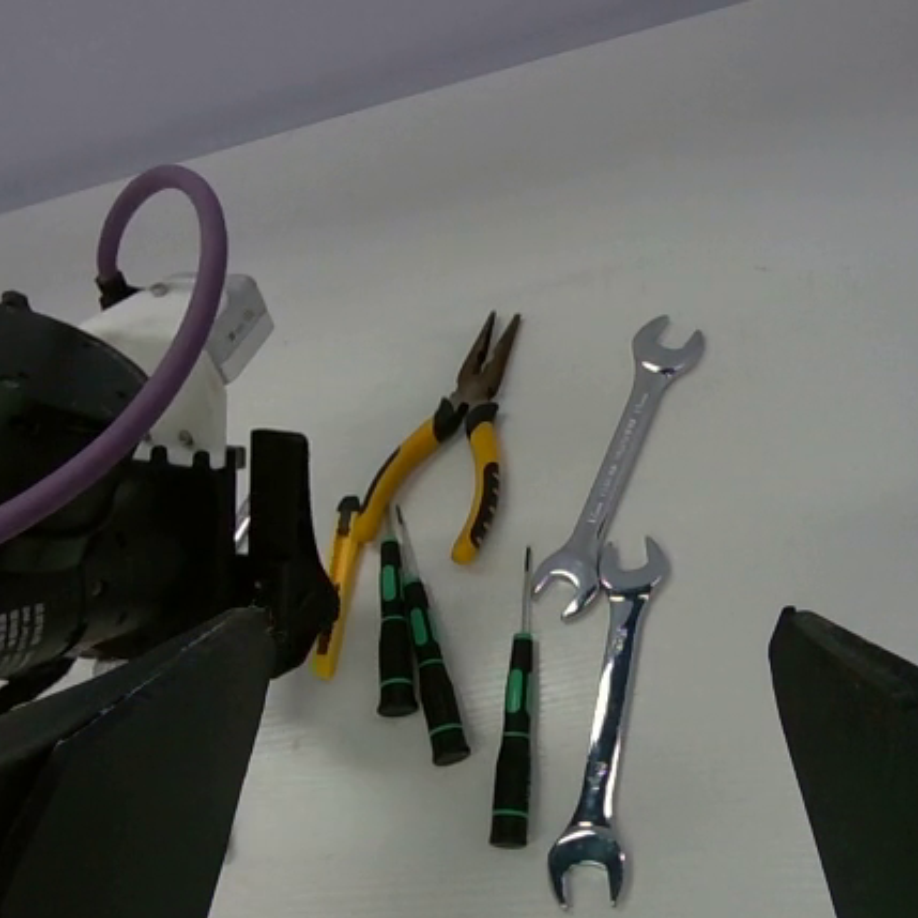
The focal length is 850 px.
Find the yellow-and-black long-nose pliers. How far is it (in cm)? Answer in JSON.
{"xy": [471, 407], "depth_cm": 47.2}
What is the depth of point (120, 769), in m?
0.096
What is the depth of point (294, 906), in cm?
38.4
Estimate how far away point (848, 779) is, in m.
0.112
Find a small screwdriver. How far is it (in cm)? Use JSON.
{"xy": [514, 750], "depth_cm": 37.8}
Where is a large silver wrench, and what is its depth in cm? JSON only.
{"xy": [662, 364], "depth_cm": 45.9}
